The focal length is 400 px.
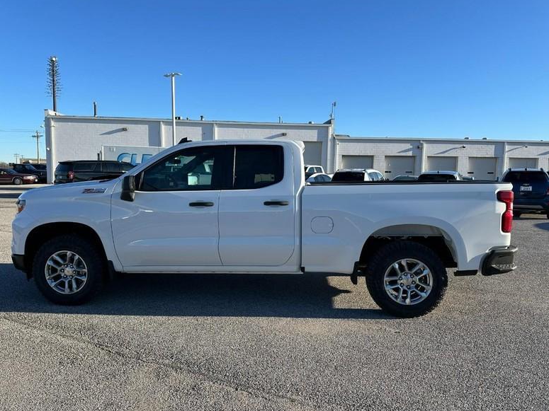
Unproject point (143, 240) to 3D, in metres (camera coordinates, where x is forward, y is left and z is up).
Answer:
(4.54, 1.51, -0.41)

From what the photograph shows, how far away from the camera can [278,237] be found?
14.6 ft

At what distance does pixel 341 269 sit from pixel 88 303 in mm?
3066

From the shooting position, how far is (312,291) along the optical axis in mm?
5388

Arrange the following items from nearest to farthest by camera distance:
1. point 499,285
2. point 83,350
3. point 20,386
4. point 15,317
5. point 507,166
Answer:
point 20,386 < point 83,350 < point 15,317 < point 499,285 < point 507,166

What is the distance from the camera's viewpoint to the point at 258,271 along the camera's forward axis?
4.61m

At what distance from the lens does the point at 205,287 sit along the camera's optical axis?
549 centimetres

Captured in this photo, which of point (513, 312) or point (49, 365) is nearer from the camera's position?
point (49, 365)

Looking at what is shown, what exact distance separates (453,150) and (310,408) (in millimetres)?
37853

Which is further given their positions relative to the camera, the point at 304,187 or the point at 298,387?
the point at 304,187

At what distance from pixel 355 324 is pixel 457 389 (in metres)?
1.35

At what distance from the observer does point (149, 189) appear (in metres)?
4.58

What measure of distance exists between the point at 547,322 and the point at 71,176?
1858 centimetres

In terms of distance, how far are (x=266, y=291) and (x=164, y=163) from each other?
2164 millimetres

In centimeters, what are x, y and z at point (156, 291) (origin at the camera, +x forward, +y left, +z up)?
(531, 158, -116)

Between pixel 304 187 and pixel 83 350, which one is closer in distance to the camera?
pixel 83 350

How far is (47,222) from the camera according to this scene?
459 centimetres

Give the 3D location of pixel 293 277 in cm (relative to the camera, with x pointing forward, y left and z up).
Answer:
(608, -29, -111)

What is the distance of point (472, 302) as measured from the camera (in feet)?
16.5

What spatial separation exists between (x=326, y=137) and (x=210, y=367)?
3223 cm

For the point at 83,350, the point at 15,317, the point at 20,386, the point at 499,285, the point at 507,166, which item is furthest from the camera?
the point at 507,166

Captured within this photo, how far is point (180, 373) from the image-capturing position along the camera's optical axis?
3233 millimetres

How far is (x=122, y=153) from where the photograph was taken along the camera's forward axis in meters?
23.9
